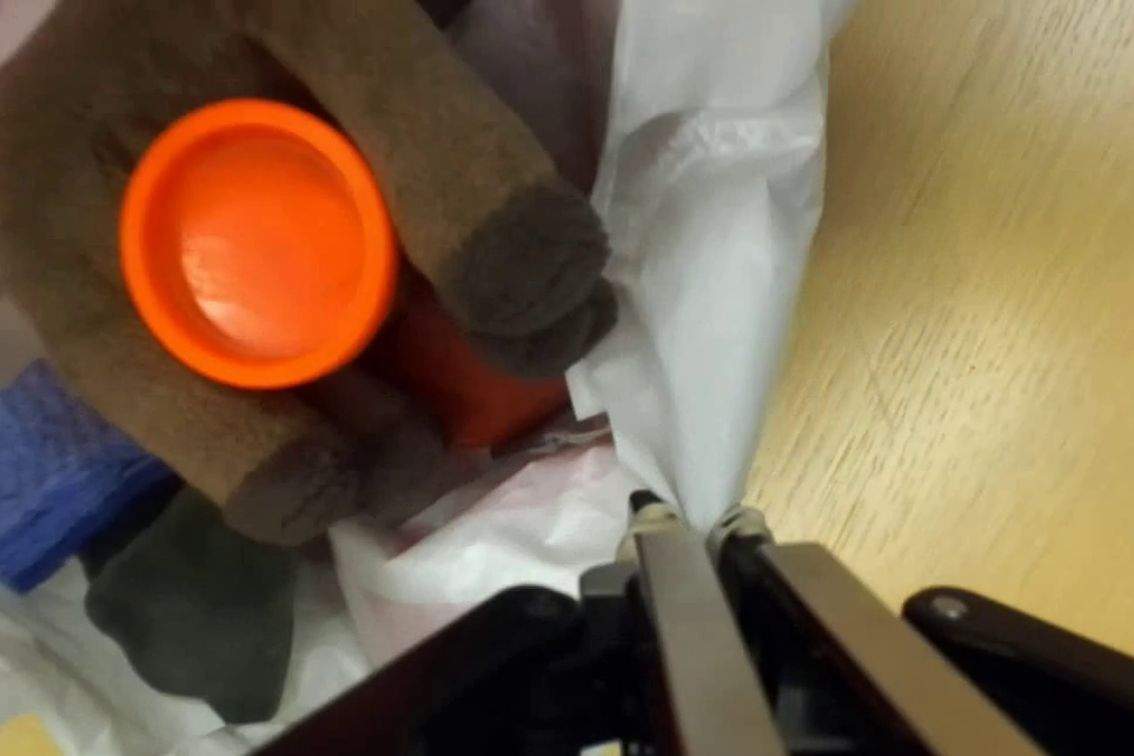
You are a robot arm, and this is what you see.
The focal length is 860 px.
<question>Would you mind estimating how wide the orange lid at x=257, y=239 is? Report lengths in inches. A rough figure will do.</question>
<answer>around 2 inches</answer>
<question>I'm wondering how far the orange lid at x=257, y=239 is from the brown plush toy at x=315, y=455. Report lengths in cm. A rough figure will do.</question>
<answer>around 4 centimetres</answer>
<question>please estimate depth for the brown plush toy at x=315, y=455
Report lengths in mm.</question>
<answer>around 169 millimetres</answer>
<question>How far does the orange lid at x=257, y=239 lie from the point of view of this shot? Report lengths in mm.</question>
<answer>around 164 millimetres</answer>
